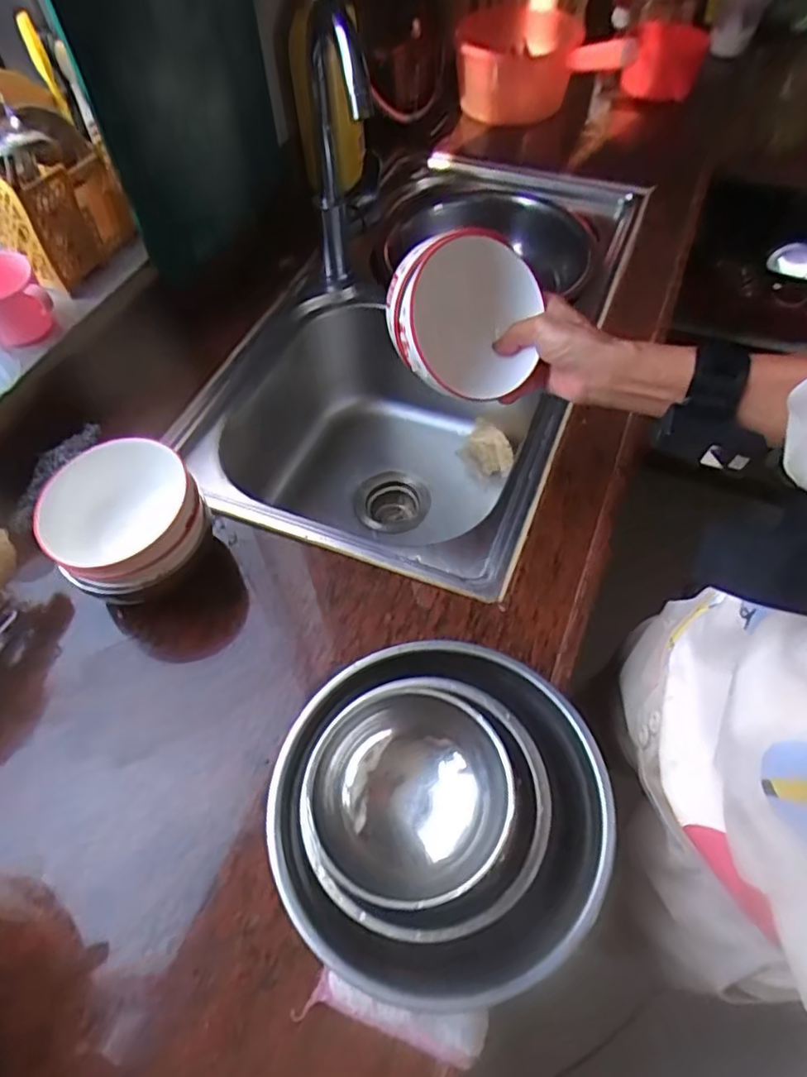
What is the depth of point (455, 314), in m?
0.472
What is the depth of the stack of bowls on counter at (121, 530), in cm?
57.3
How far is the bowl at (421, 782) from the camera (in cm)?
37.9
